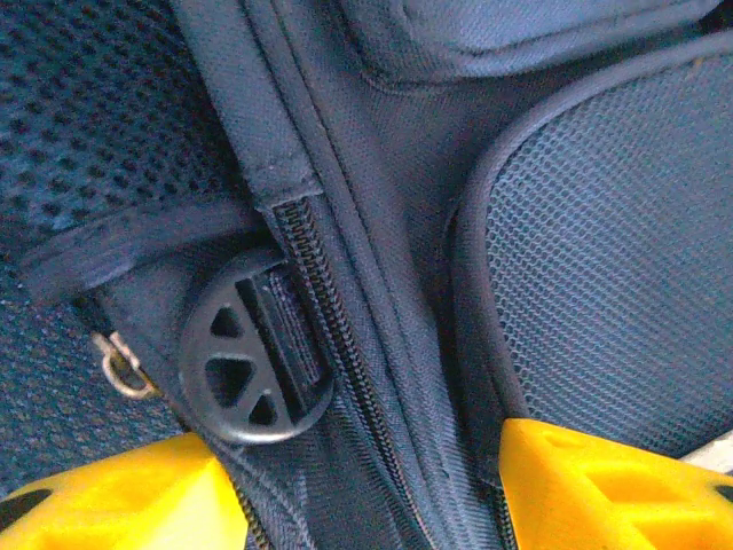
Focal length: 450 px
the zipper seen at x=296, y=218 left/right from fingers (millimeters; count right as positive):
-15
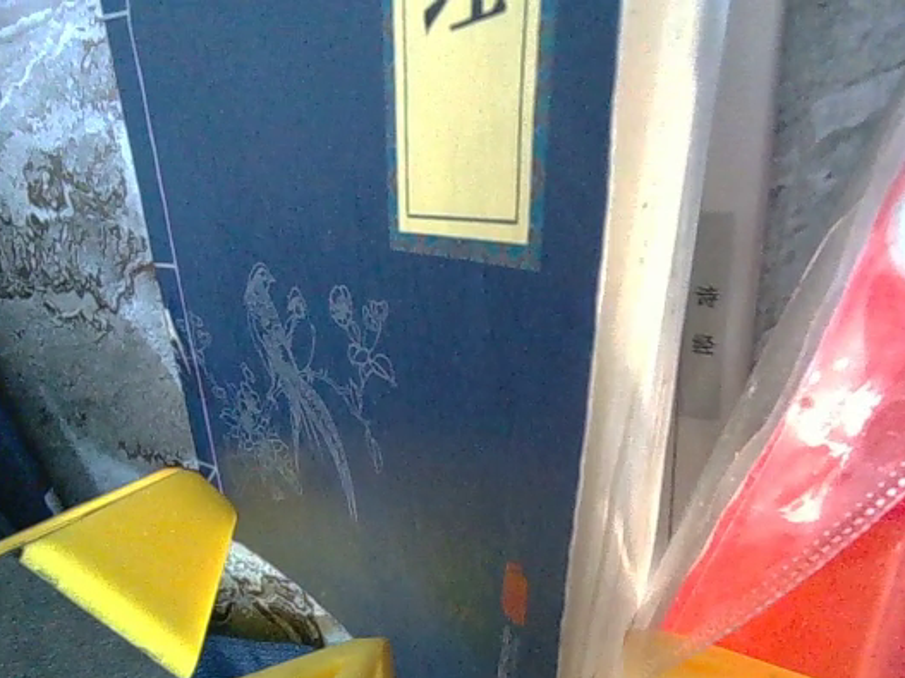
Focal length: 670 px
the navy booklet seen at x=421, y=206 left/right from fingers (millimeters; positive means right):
-12
